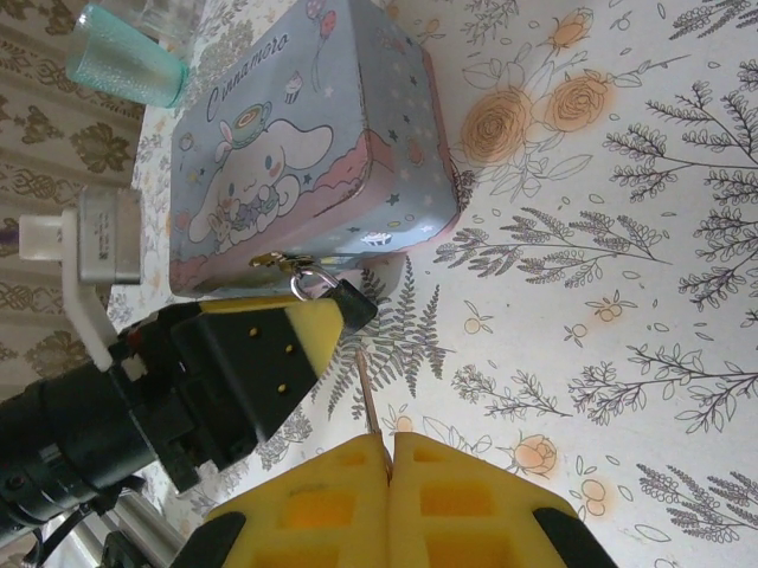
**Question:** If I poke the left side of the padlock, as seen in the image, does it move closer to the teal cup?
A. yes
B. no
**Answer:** B

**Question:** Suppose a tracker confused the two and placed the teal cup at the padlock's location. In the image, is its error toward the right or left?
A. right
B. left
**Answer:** A

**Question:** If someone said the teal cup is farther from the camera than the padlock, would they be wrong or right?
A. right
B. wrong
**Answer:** A

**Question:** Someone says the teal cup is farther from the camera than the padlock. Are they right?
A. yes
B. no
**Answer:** A

